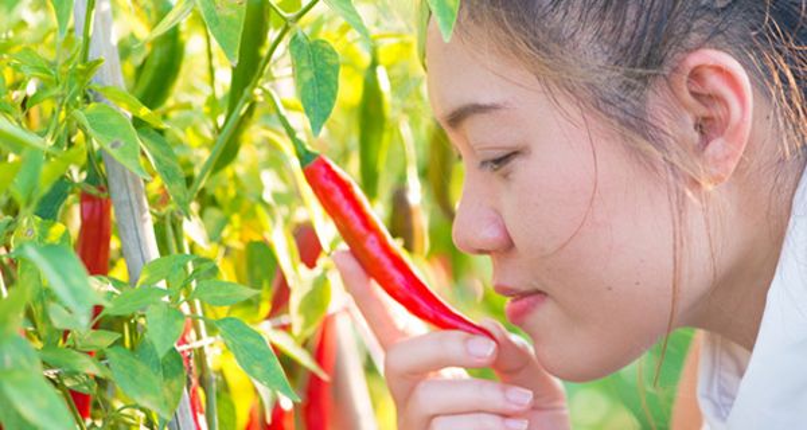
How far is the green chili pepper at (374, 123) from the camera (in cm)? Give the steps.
Endpoints: (373, 48), (373, 199)
True size ≈ 7.9 cm
Apparent size = 199 − 48 = 151 px
Focal length ≈ 2040 px
Depth = focal length × true size ÷ apparent size = 2040 × 7.9 ÷ 151 = 106.7 cm
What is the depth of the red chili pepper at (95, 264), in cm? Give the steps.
Endpoints: (96, 195), (83, 418)
True size ≈ 10.1 cm
Apparent size = √((96 − 83)² + (418 − 195)²) = 223 px
Depth = focal length × true size ÷ apparent size = 2040 × 10.1 ÷ 223 = 92.4 cm
